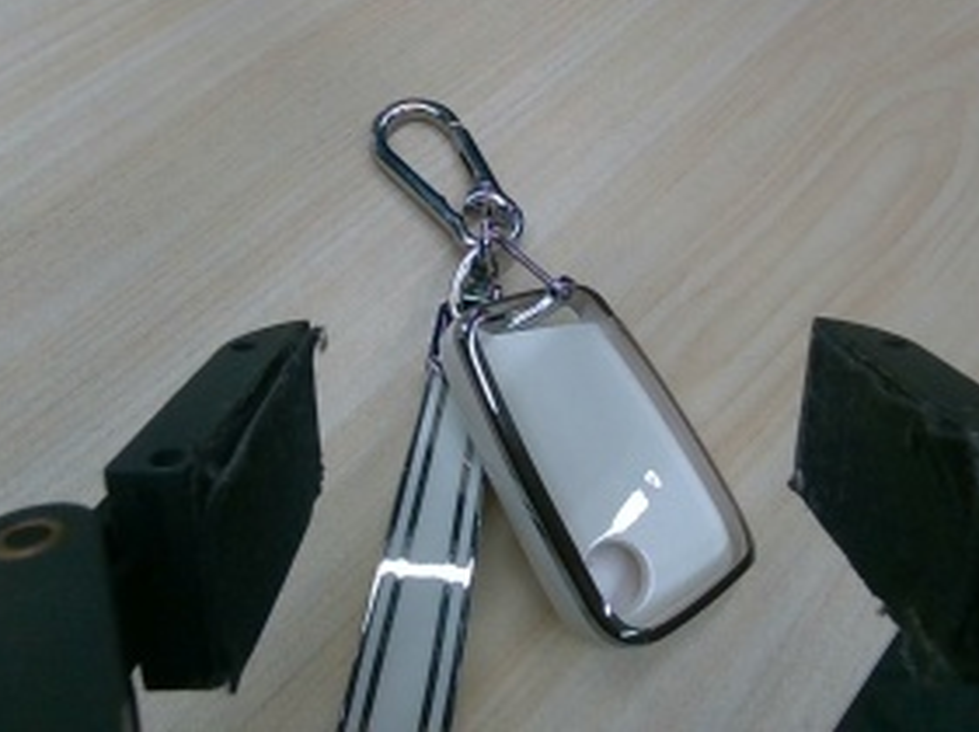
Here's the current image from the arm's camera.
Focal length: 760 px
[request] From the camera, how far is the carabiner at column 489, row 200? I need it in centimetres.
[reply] 17
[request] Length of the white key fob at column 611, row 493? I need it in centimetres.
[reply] 7
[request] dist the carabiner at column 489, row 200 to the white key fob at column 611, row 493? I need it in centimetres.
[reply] 7
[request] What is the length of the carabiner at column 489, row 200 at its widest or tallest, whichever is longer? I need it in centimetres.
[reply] 4
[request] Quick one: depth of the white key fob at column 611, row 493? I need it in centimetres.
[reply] 14
